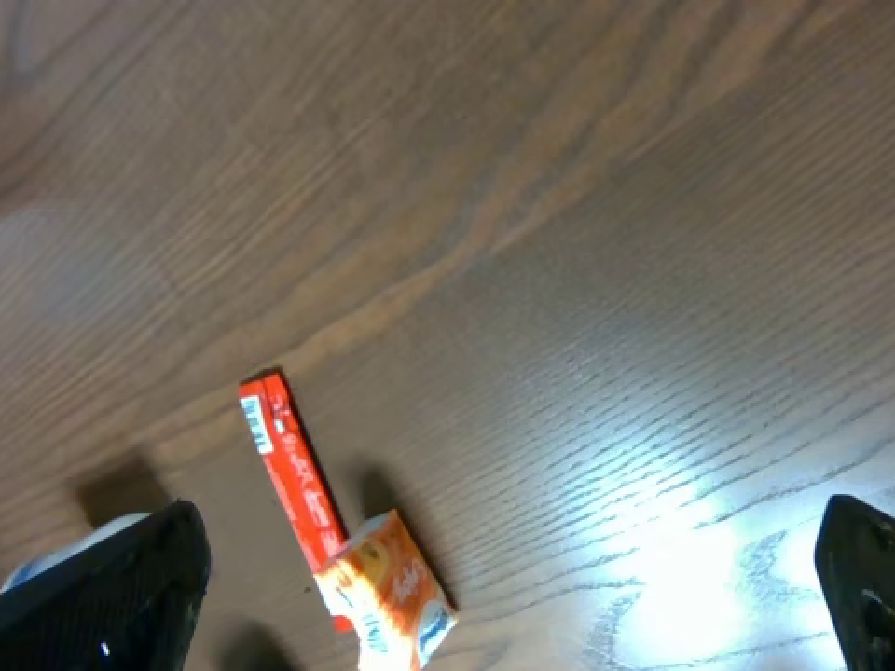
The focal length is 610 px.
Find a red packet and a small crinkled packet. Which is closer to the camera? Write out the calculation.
Red packet: pixel (280, 437), depth ≈ 33.7 cm
Small crinkled packet: pixel (381, 588), depth ≈ 29.6 cm
Comparison: 29.6 < 33.7
Closer: small crinkled packet
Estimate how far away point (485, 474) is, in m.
0.316
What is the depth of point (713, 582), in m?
0.293
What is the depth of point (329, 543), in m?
0.344
